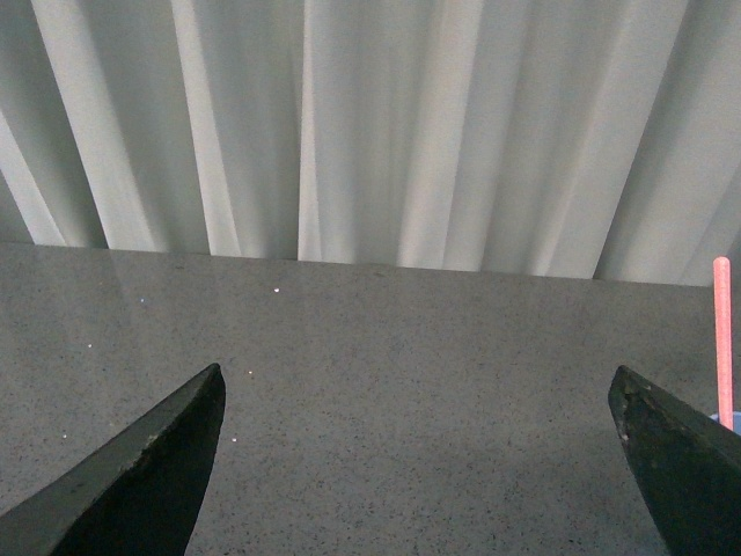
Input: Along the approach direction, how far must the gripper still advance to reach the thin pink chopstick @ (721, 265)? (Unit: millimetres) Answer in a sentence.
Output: The gripper's remaining advance to be level with the thin pink chopstick @ (721, 265) is 180 millimetres.
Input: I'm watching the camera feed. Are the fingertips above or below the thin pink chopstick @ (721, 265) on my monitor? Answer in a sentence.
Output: The fingertips appear below the thin pink chopstick @ (721, 265) in the photo.
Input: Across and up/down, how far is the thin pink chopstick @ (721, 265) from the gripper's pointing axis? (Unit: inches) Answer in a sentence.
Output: The sideways and vertical offset from the gripper's axis to the thin pink chopstick @ (721, 265) is 8.5 inches right and 2.6 inches down.
